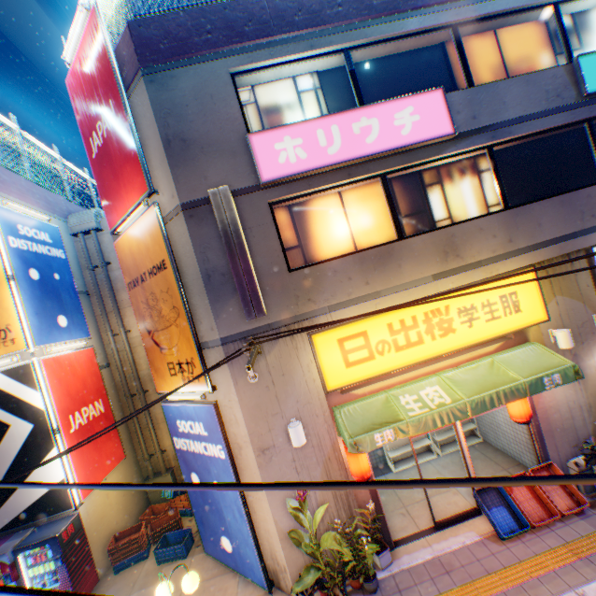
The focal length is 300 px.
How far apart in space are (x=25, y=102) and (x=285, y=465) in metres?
31.3

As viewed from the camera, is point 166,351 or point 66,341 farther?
point 66,341

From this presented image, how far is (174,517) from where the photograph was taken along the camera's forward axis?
1024 centimetres

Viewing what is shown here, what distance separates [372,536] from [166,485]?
680cm

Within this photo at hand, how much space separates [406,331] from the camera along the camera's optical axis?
6.88 m

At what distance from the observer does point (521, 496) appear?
22.5 ft

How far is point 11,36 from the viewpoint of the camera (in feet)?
53.6

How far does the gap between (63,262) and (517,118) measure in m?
14.6

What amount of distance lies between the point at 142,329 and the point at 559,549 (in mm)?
10492

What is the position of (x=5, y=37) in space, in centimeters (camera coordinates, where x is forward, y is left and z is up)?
(1763, 1726, 1534)

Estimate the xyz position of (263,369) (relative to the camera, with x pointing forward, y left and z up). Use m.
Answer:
(6.46, 0.74, -1.54)

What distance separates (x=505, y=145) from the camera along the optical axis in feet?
24.8

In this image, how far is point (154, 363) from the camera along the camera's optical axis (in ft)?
26.7

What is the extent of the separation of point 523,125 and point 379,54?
387 centimetres

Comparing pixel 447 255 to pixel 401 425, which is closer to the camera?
pixel 401 425

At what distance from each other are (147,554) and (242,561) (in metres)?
3.92

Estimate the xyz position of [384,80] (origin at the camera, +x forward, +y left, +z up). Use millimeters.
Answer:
(7535, -2180, 5474)

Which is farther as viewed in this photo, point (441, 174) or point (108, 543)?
point (108, 543)

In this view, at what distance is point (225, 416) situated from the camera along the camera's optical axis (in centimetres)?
682

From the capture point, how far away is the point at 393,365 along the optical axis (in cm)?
683

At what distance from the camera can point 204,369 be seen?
6653 millimetres

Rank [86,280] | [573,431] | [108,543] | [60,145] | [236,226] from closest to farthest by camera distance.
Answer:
[236,226] → [573,431] → [108,543] → [86,280] → [60,145]

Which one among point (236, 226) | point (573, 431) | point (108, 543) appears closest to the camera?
point (236, 226)
